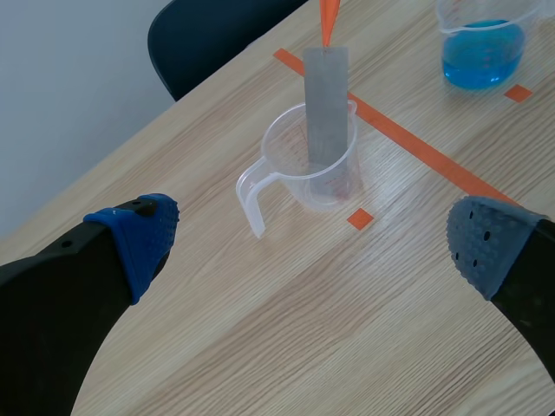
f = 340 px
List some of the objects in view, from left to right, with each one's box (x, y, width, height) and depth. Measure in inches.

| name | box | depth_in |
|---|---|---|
| black chair | [147, 0, 160, 101] | 24.7 |
| clear plastic measuring cup | [236, 101, 124, 136] | 12.6 |
| orange handled metal spatula | [303, 0, 46, 174] | 12.0 |
| clear plastic measuring cup | [436, 0, 117, 89] | 12.8 |
| blue liquid | [443, 20, 83, 69] | 13.7 |

